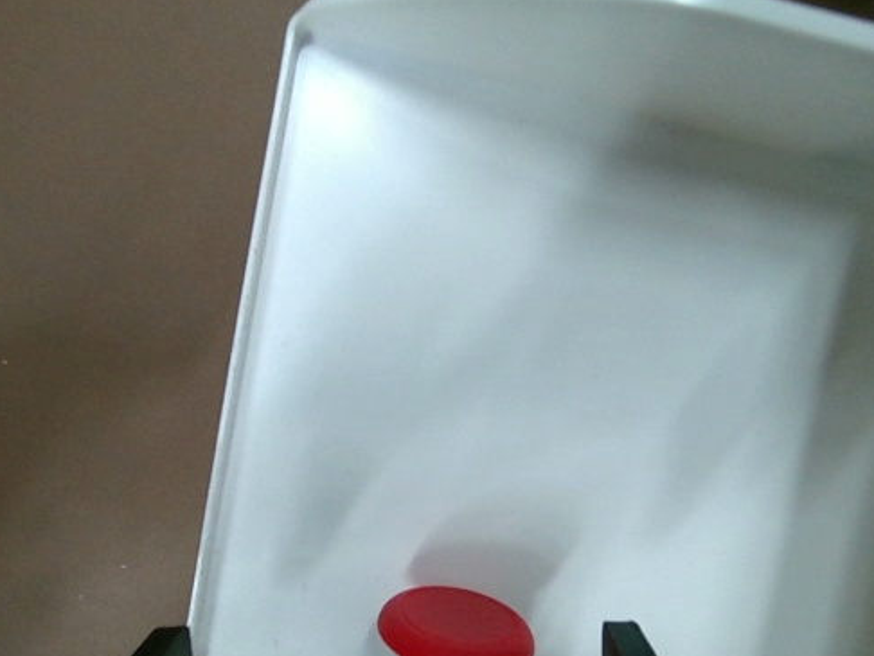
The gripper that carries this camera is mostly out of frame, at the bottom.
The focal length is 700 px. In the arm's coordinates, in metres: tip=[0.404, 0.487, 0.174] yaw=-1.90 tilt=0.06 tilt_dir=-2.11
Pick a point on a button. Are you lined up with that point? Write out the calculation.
Button: at (455, 633)
Spot straight below the gripper: (397, 627)
Error right in the image ≈ 0.014 m
Error up in the image ≈ -0.003 m
Image right, in the arm's axes = (cos(yaw), sin(yaw)) = (cos(-1.90), sin(-1.90)) = (-0.323, -0.946)
Image up, in the arm's axes = (-sin(yaw), cos(yaw)) = (0.946, -0.323)
Move = error right × image right + error up × image up = 0.014 × (-0.323, -0.946) + (-0.003) × (0.946, -0.323) = (-0.007, -0.012) m
New position = tip + move = (0.404, 0.487) + (-0.007, -0.012) = (0.397, 0.475) m
Length of the move = √((-0.007)² + (-0.012)²) = 0.014 m
Lined up (within 0.02 m)? 0.014 < 0.02, so yes
